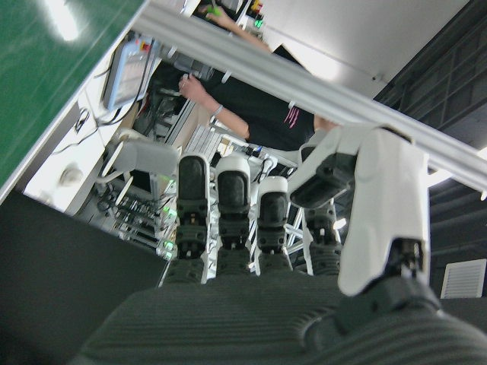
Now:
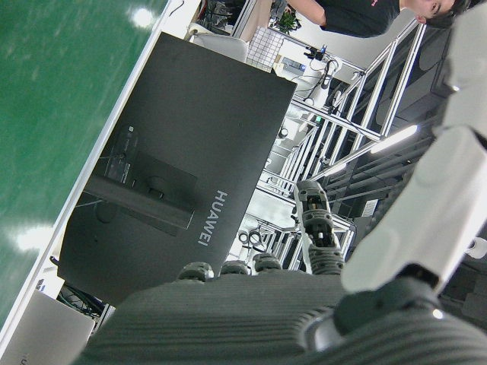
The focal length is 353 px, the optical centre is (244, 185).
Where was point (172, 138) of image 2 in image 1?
[27, 317]
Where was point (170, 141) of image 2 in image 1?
[25, 319]
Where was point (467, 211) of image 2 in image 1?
moved
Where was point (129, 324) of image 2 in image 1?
on the gripper
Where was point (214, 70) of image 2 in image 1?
[80, 244]
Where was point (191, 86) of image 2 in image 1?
[53, 260]
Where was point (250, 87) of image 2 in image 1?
[117, 264]
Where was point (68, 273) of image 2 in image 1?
out of view
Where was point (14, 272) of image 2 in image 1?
out of view
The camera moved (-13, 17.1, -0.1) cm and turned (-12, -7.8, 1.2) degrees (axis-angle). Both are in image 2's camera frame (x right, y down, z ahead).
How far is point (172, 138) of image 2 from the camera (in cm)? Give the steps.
Same point in image 1: (27, 317)
Lens distortion: small
Without the rotation = (27, 317) rotated by (12, 7.8, -1.2) degrees = (99, 235)
Parallax in y = 235 − 138 = 97 px
Pixels from centre = 235 − 185 = 50 px
Depth = (focal length × move down − pixels from centre × move ahead) / parallax = (353 × 17.1 − 50 × (-0.1)) / 97 = (6036.3 − (-5)) / 97 = 6041.3 / 97 = 62.3 cm
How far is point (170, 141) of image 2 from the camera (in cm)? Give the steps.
Same point in image 1: (25, 319)
Lens distortion: small
Without the rotation = (25, 319) rotated by (12, 7.8, -1.2) degrees = (98, 237)
Parallax in y = 237 − 141 = 96 px
Pixels from centre = 237 − 185 = 52 px
Depth = (focal length × move down − pixels from centre × move ahead) / parallax = (353 × 17.1 − 52 × (-0.1)) / 96 = (6036.3 − (-5.2)) / 96 = 6041.5 / 96 = 62.9 cm
